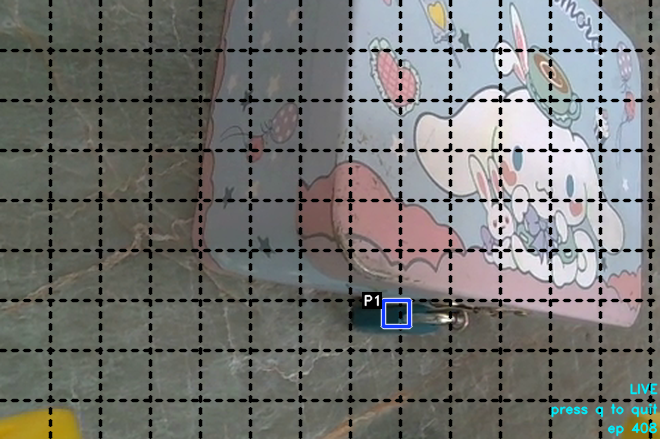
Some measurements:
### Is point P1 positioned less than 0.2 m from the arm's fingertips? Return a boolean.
true

